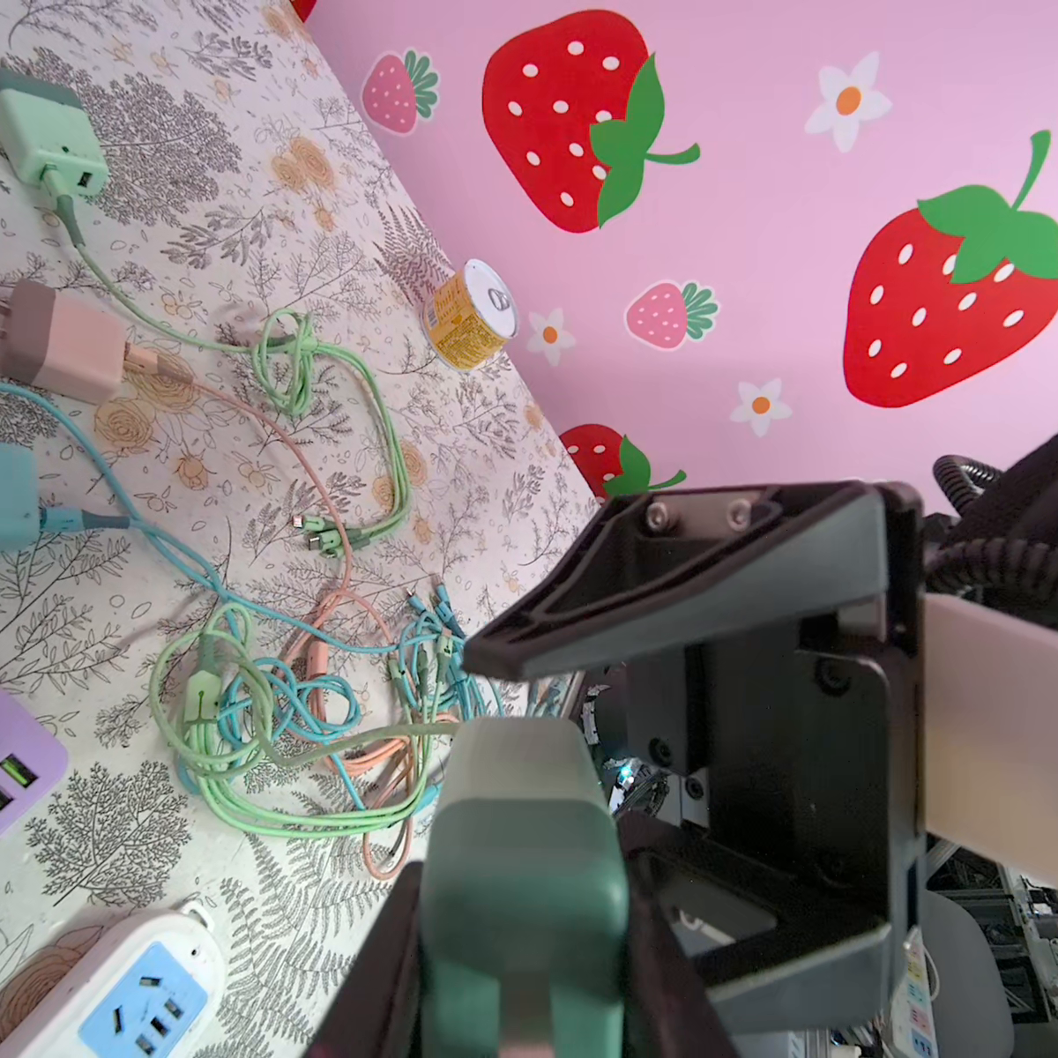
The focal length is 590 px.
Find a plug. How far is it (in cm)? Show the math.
Pixel: (40, 122)
Edge pixels: (5, 152), (86, 112)
Apparent span = √((86 − 5)² + (152 − 112)²) = 90 px
True span ≈ 4.7 cm
Distance from the camera = focal length × true span ÷ apparent span = 590 × 4.7 ÷ 90 = 30.8 cm
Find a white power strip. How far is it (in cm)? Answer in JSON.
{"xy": [133, 1004], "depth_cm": 22.8}
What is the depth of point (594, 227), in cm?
63.2
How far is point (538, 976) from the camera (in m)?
0.076
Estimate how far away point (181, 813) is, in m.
0.286
